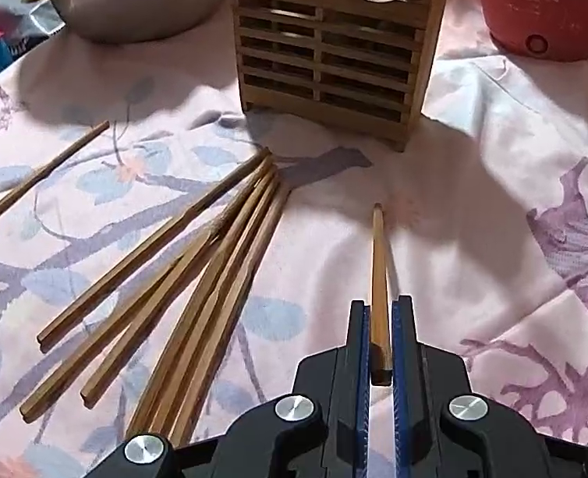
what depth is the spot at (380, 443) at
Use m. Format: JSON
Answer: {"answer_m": 0.220}
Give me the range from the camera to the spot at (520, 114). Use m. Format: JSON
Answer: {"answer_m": 0.376}
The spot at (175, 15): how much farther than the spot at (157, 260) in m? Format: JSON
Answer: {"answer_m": 0.151}
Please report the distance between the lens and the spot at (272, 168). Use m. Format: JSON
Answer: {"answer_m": 0.339}
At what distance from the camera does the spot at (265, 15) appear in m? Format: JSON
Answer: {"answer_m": 0.313}
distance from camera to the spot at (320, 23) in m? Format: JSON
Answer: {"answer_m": 0.300}
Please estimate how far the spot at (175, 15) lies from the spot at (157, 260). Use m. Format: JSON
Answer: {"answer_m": 0.285}
